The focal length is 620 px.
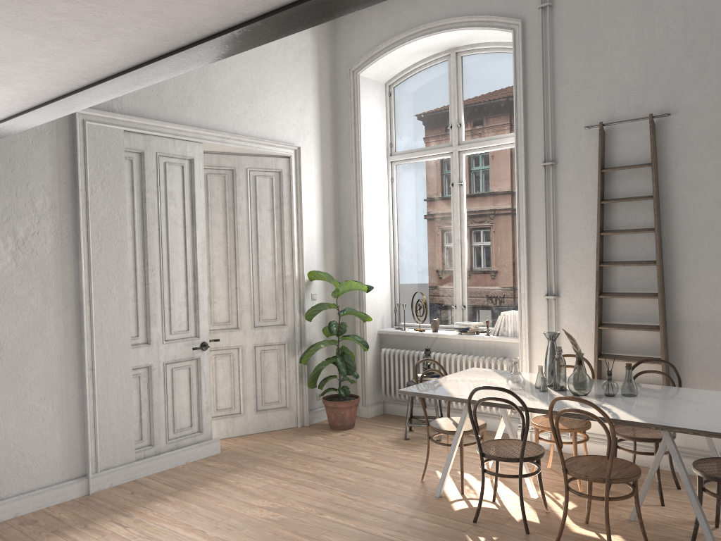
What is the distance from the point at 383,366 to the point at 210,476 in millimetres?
2367

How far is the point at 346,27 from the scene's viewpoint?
685 centimetres

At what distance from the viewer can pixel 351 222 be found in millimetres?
6897

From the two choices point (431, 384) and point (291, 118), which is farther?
point (291, 118)

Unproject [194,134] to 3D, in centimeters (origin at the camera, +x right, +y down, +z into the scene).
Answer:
(-147, -125, 553)

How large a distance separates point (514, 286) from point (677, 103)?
2.23 metres

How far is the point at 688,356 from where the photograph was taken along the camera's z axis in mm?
4802

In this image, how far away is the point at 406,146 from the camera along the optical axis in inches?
276

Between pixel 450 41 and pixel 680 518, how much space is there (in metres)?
4.72

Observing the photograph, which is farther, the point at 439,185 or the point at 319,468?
the point at 439,185

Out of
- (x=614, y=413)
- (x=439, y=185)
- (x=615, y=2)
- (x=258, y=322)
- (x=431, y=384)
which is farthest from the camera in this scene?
(x=439, y=185)

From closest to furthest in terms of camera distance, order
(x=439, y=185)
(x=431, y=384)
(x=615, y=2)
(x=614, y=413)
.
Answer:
(x=614, y=413) → (x=431, y=384) → (x=615, y=2) → (x=439, y=185)

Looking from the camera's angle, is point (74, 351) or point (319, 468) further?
point (319, 468)

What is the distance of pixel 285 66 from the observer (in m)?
6.41

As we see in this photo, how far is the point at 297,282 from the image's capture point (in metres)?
6.51

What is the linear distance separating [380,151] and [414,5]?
1.56 meters

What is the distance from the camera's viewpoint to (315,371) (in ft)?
21.2

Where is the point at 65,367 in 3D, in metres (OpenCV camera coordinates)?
(-2.19, 0.68, 4.63)

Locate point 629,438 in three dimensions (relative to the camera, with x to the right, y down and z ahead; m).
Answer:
(1.86, 1.12, 4.31)

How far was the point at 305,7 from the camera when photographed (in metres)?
1.81

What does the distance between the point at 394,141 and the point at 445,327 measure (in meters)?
2.18

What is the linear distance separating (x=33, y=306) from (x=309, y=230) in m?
2.92

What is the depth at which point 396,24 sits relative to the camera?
21.1 ft
